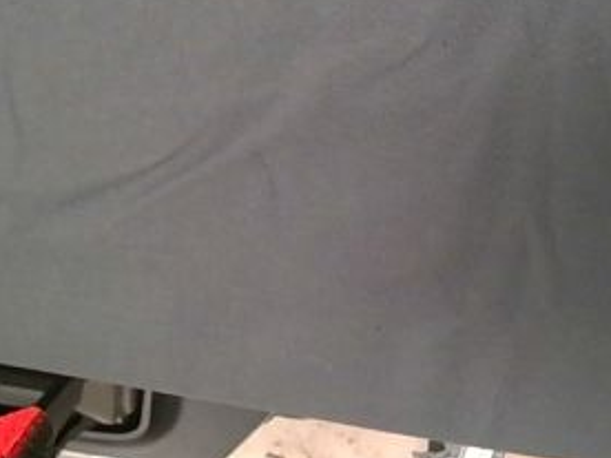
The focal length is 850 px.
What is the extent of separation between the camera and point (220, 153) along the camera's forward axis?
27.1cm

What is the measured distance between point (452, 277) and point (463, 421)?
61 millimetres

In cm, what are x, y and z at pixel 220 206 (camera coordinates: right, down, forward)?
(-2.7, -0.7, 28.0)

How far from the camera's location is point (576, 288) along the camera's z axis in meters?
0.280

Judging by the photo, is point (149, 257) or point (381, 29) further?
point (149, 257)

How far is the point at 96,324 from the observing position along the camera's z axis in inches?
12.04

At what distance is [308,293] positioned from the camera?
29.2 centimetres

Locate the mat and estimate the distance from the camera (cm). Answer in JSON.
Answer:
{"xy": [350, 21], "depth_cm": 24.7}

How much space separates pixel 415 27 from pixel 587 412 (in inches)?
6.07

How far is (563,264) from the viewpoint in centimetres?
27.6

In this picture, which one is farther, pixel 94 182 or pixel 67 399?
pixel 67 399

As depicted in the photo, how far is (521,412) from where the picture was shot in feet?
1.003

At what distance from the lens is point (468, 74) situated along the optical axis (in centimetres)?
25.0

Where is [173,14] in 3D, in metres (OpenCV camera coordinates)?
(-0.038, -0.063, 0.251)

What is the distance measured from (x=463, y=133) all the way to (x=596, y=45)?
1.85 inches

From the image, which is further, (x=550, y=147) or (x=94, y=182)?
(x=94, y=182)

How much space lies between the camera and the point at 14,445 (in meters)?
0.087
